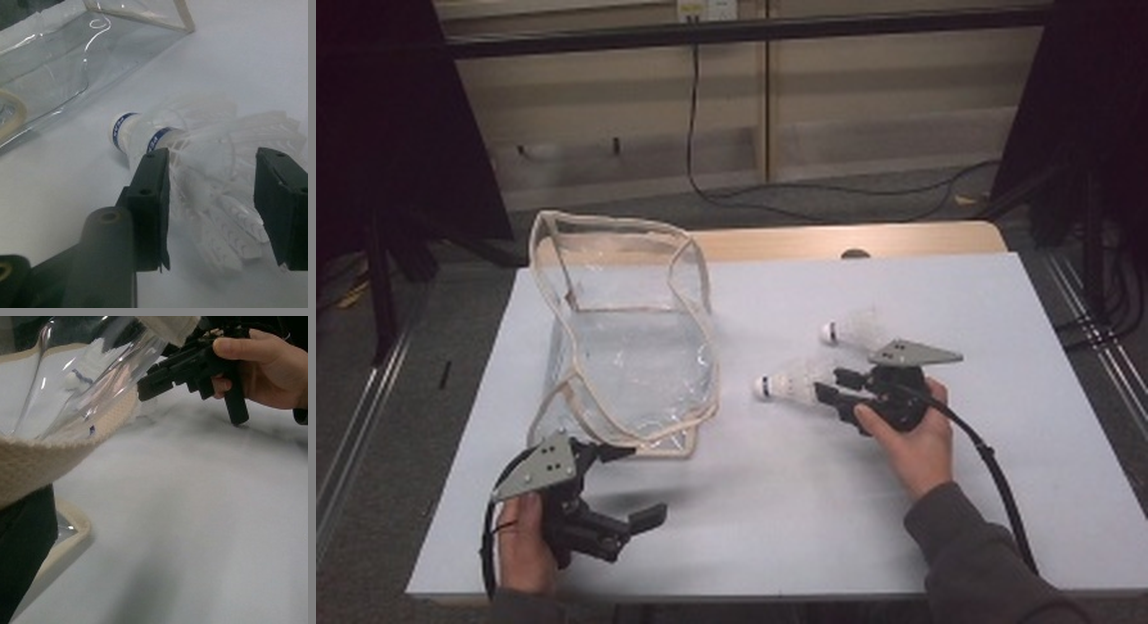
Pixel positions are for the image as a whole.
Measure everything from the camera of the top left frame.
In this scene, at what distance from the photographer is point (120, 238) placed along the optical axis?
62mm

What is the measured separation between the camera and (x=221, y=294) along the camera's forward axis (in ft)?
0.362

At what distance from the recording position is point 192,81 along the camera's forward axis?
222mm

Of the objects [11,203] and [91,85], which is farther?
[91,85]

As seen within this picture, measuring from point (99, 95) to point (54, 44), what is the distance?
0.157 meters

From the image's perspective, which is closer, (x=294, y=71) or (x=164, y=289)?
(x=164, y=289)

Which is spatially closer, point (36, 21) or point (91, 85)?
point (91, 85)

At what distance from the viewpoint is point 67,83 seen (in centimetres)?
27.2

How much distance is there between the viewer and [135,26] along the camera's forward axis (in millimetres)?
329

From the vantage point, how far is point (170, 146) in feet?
0.391

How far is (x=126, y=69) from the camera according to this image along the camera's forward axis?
262 mm

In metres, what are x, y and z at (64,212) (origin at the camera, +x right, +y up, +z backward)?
(-0.050, -0.033, -0.165)

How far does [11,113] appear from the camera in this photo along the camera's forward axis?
22.8cm

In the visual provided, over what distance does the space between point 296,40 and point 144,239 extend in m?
0.228

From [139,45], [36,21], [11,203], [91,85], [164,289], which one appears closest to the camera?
[164,289]

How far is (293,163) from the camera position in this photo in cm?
8.2

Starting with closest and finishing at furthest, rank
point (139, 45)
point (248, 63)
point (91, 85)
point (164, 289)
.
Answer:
point (164, 289), point (248, 63), point (91, 85), point (139, 45)

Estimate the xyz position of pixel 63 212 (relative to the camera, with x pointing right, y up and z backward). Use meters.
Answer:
(-0.050, -0.033, -0.165)

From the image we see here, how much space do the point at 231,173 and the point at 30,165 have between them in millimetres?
143

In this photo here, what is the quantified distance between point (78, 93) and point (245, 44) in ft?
0.506

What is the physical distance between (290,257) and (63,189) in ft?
0.463

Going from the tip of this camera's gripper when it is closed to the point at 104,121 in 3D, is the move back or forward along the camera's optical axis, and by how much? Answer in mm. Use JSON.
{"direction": "forward", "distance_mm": 105}

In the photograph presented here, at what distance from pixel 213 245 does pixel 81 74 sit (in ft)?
0.716

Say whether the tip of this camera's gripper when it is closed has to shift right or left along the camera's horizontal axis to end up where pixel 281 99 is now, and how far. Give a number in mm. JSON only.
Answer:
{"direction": "right", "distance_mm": 64}

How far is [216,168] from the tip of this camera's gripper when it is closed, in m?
0.008

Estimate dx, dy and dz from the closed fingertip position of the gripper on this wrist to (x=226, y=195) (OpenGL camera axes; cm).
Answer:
(0.9, -1.2, -0.8)

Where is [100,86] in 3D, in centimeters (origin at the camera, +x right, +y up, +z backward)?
(-4.6, 5.9, -25.3)
